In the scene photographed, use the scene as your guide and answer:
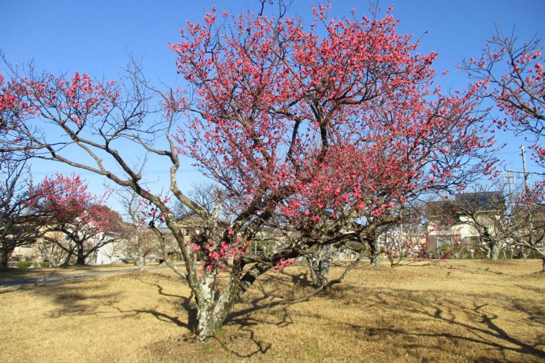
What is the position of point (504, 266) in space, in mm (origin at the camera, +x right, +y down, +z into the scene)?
(13992, 5129, 21094)

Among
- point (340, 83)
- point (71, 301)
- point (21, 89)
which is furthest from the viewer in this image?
point (71, 301)

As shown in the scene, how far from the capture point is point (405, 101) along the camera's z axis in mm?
7254

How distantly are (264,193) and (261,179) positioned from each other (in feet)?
1.31

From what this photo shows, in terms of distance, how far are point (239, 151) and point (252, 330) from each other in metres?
4.43

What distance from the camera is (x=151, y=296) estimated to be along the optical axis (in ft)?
41.5

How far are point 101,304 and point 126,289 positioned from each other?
2438 millimetres

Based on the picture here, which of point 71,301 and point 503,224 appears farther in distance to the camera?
point 503,224

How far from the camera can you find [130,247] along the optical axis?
33.8 m

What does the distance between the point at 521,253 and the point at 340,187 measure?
3121cm

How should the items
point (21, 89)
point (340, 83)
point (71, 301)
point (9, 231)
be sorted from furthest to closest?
point (9, 231), point (71, 301), point (21, 89), point (340, 83)

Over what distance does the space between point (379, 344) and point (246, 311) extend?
4355mm

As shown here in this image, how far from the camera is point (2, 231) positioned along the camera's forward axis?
12.9m

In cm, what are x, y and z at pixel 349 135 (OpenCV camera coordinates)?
(166, -100, 756)

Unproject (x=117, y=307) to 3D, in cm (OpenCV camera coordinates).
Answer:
(-484, 396, 1095)

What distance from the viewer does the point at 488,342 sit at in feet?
23.8

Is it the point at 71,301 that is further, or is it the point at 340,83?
the point at 71,301

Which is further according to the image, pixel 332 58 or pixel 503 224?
pixel 503 224

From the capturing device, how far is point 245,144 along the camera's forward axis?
7227 mm

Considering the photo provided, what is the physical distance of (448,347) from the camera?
6.94 m

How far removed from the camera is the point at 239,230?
771cm

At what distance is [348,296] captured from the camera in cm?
1216

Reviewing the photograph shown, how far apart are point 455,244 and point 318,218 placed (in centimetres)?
1507
